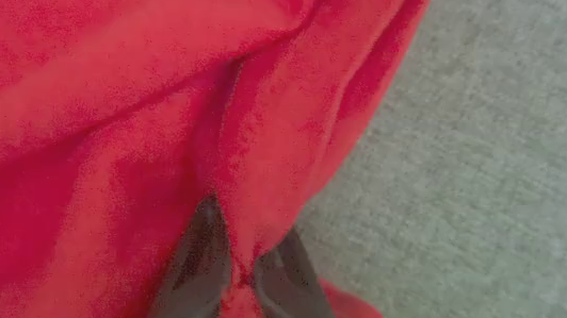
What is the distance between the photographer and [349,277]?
11.1 centimetres

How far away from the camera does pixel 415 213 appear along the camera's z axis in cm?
11.2

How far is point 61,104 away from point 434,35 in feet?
0.256

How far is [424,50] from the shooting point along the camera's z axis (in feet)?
0.378

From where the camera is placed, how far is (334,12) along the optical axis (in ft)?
0.351

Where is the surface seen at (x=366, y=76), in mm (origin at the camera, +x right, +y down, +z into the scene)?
(17, -17, 110)

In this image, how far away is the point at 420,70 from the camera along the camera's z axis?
0.377 ft

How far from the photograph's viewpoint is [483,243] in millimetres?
112

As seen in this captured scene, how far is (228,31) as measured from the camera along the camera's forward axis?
0.103 metres

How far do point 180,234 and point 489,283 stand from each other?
6.3 centimetres

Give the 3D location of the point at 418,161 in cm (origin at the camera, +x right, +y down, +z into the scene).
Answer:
(2.8, 0.0, 11.3)

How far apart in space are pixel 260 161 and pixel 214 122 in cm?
1.6

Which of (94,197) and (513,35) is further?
(513,35)

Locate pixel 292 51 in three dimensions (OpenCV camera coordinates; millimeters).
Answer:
(2, -21, 104)

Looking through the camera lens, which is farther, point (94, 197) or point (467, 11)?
point (467, 11)

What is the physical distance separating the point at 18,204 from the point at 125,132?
25 millimetres

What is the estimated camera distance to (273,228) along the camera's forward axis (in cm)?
9.2

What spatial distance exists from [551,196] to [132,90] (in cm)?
8.7

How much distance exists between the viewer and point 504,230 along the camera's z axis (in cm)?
11.2

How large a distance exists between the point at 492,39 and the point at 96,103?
0.083 metres
